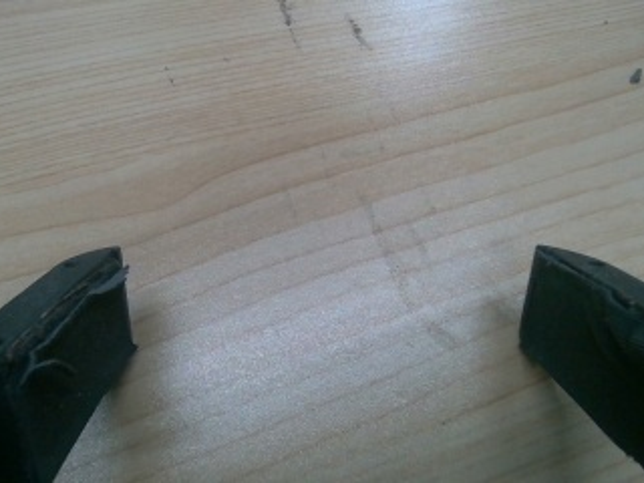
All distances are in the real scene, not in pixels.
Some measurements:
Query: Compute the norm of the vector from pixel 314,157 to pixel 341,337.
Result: The actual distance between pixel 314,157 and pixel 341,337 is close to 52 millimetres.
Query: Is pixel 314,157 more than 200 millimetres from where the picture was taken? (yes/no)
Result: No
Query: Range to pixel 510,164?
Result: Pixel 510,164 appears at a camera distance of 131 millimetres.
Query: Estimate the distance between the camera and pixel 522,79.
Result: In camera coordinates, pixel 522,79 has a depth of 145 millimetres.
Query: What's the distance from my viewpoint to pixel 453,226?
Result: Looking through the camera, pixel 453,226 is about 121 millimetres away.
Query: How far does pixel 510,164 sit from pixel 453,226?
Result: Measured point to point, pixel 453,226 and pixel 510,164 are 28 millimetres apart.
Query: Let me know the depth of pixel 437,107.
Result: Pixel 437,107 has a depth from the camera of 137 millimetres.
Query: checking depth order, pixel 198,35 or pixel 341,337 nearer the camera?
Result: Of pixel 198,35 and pixel 341,337, nearest the camera position is pixel 341,337.
